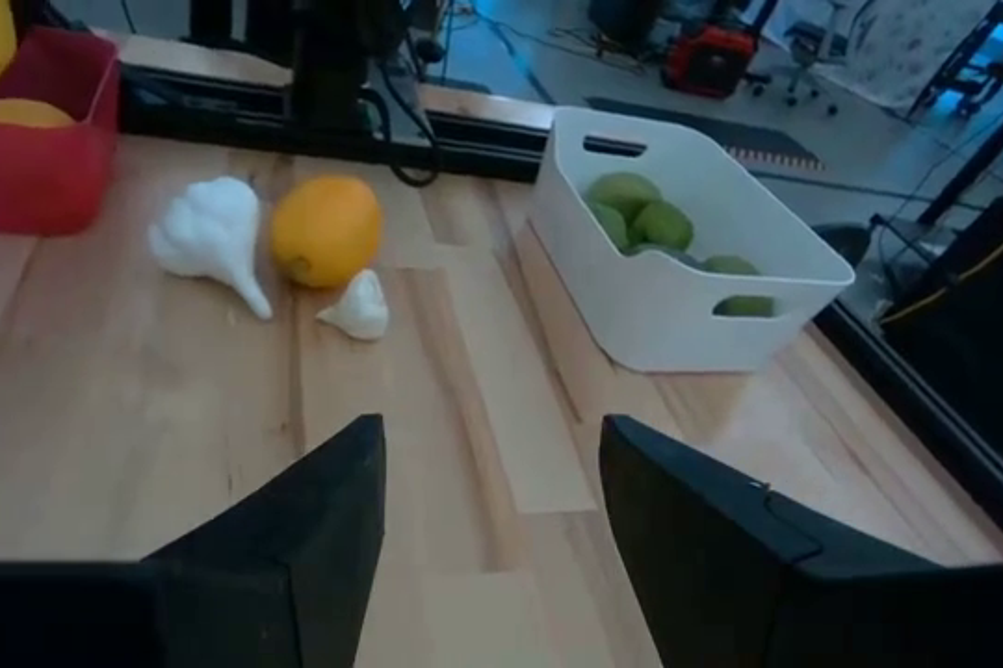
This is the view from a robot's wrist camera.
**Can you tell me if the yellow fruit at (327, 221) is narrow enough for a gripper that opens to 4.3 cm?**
no

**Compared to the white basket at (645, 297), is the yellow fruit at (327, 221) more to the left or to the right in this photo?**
left

